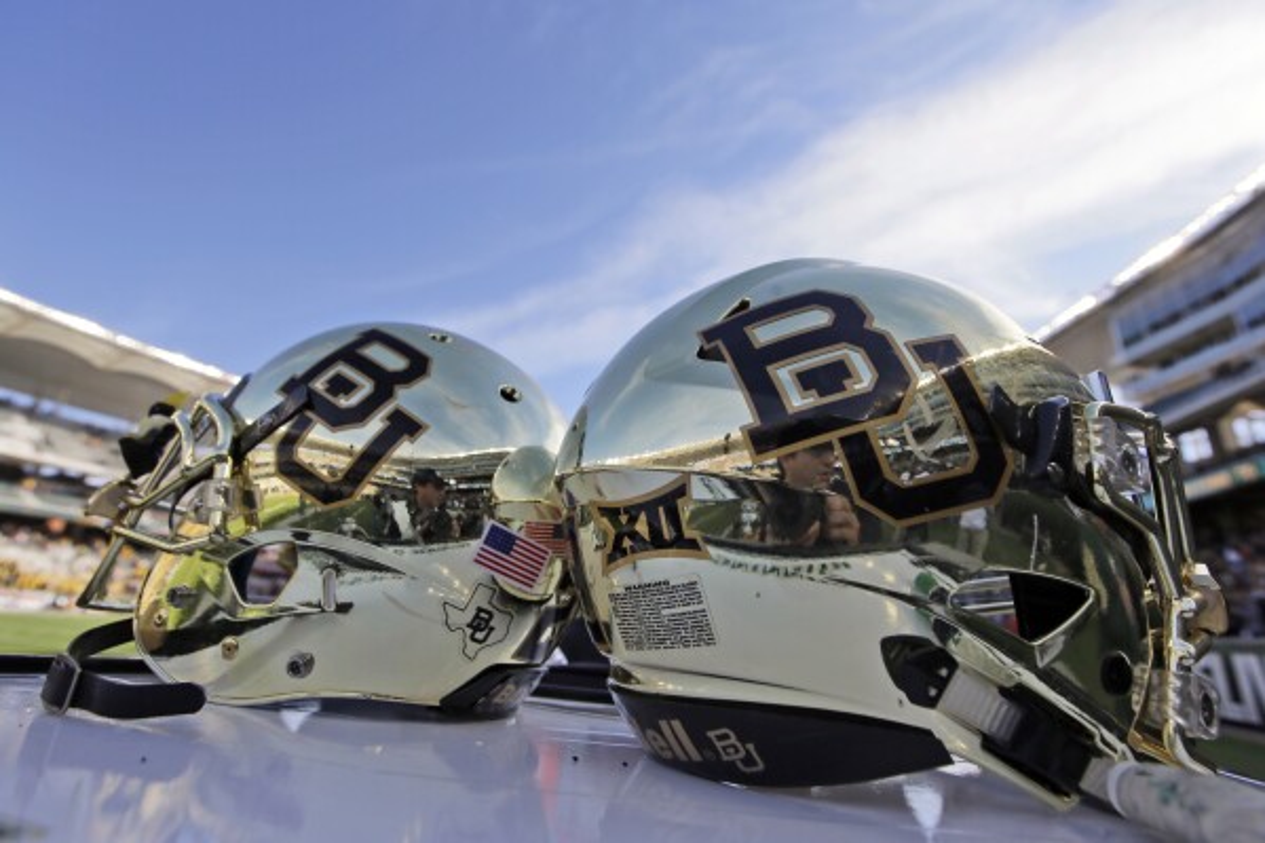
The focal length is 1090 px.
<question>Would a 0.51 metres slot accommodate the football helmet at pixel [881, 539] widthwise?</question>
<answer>yes</answer>
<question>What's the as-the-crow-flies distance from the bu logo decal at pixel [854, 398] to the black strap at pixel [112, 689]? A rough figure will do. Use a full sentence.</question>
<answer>Between the bu logo decal at pixel [854, 398] and the black strap at pixel [112, 689], the distance is 0.36 metres.</answer>
